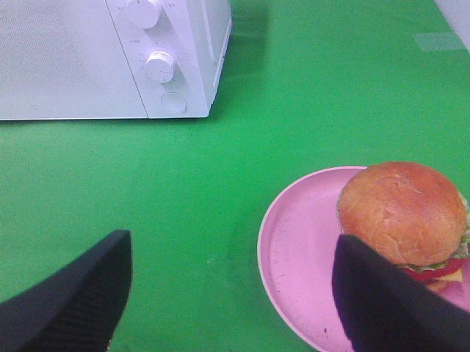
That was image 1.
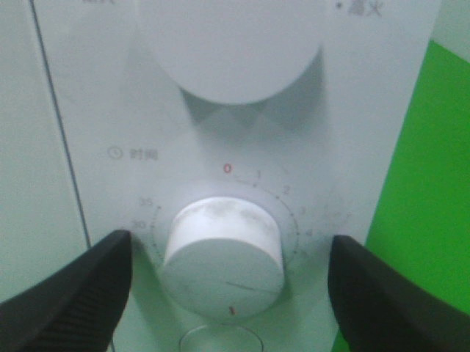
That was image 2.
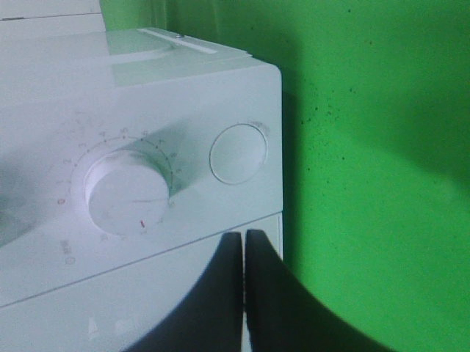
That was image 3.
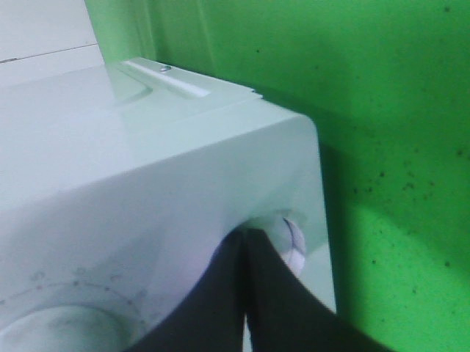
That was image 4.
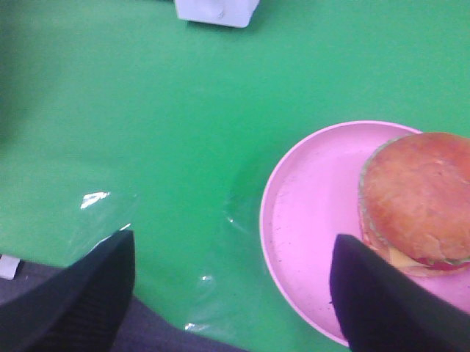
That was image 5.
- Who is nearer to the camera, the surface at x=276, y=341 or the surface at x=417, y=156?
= surface at x=417, y=156
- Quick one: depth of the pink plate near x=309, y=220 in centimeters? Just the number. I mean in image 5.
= 34.0
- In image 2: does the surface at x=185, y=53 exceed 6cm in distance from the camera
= yes
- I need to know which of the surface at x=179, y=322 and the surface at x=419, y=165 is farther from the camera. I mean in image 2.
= surface at x=419, y=165
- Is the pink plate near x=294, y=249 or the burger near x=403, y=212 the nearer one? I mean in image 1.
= burger
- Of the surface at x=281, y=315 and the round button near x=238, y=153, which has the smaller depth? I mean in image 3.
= surface at x=281, y=315
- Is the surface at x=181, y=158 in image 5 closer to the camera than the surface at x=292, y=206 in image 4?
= no
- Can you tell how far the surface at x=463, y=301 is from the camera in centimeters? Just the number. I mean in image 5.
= 29.3
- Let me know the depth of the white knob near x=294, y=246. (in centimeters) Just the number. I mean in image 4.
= 12.1
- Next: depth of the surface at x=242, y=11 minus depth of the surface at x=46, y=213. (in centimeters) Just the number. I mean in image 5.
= 6.2
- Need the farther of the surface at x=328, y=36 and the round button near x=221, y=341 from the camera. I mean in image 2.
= round button near x=221, y=341
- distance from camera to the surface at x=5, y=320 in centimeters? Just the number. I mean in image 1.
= 6.7
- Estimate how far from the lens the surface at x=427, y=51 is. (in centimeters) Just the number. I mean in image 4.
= 9.0
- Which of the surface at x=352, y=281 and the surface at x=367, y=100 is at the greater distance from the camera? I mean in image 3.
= surface at x=352, y=281
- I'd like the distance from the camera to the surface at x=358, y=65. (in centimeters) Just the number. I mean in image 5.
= 42.9
